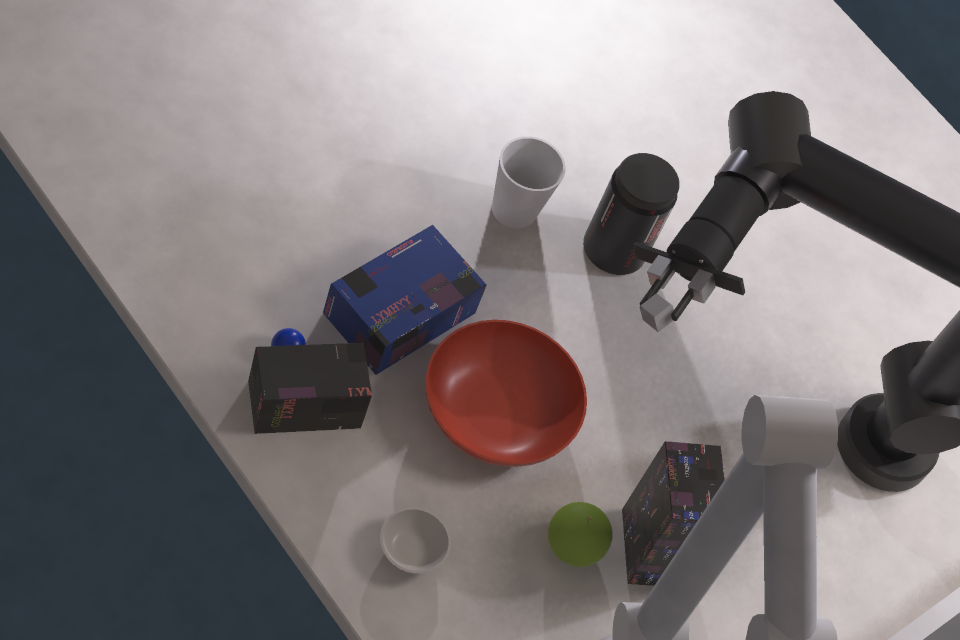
Q1. Distance of the cube located at (657, 312) from the lens?
A1. 2.0 m

Q2. Now determine: the box located at (404, 298) or the surface at (741, 492), which is farther from the camera?
A2. the box located at (404, 298)

Q3. depth of the surface at (22, 306)
A3. 3.1 m

Q4. Looking at this photo, what's the depth of the jar located at (631, 212)?
A4. 2.2 m

Q5. depth of the bowl located at (505, 393)
A5. 2.2 m

